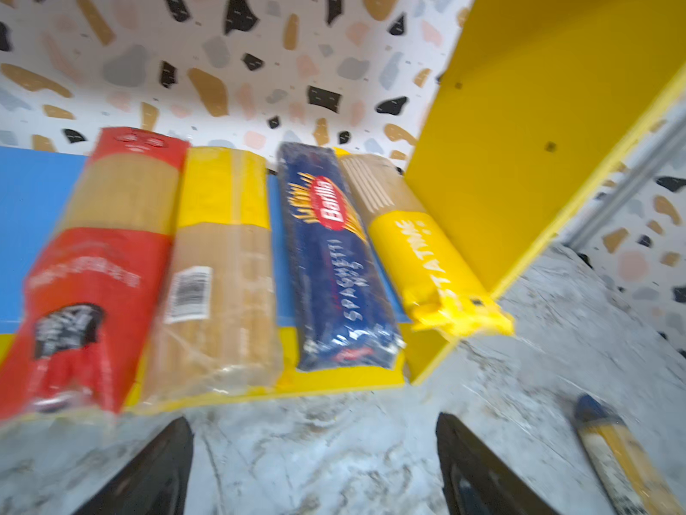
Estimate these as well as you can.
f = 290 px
Input: Which of the two, the Barilla box or point (361, 20), is further from the camera?
Output: point (361, 20)
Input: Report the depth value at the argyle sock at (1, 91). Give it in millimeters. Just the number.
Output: Not visible
Input: At which pixel can you see a yellow-banded bag, and how far away, in millimeters?
Output: (223, 348), 152 millimeters
Input: what depth is point (232, 488) at
Give it in millimeters. Just the number.
Output: 244
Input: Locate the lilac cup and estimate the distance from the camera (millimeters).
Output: No lilac cup visible
Input: Can you see a red bag? Yes or no?
Output: Yes
Input: Find the distance between point (543, 228) and the camera. Give it in millimeters. Just the number.
Output: 216
